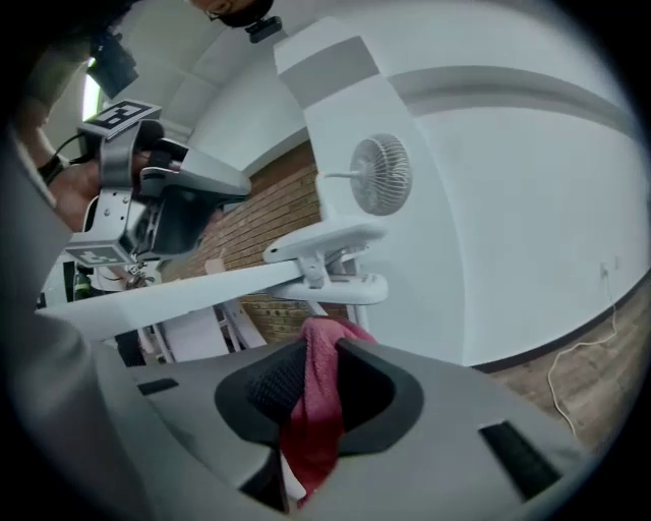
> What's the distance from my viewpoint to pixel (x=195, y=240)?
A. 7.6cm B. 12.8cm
B
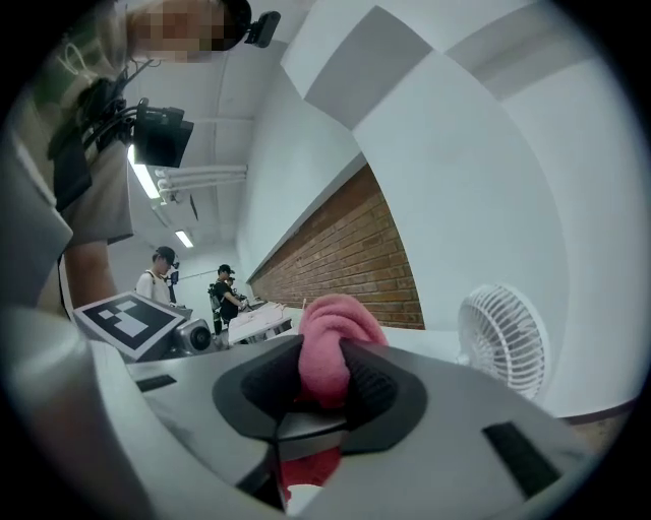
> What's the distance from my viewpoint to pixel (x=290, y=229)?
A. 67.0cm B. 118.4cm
B
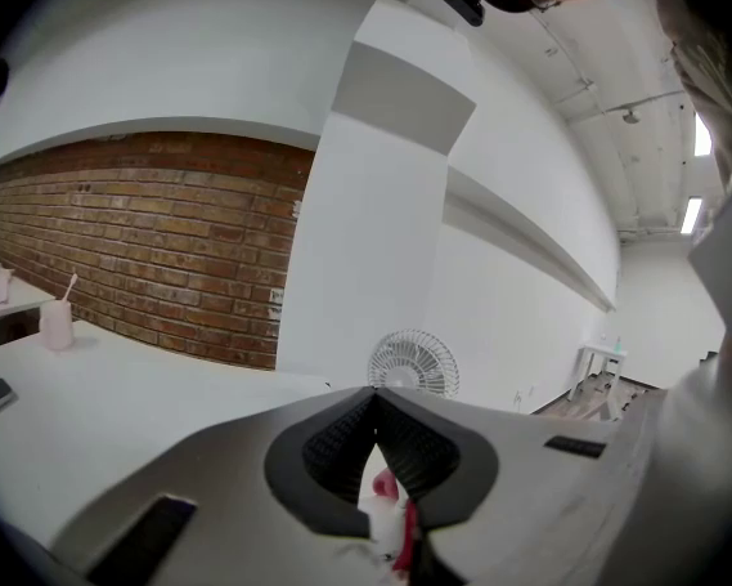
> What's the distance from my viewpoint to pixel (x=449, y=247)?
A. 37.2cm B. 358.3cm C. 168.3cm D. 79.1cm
D
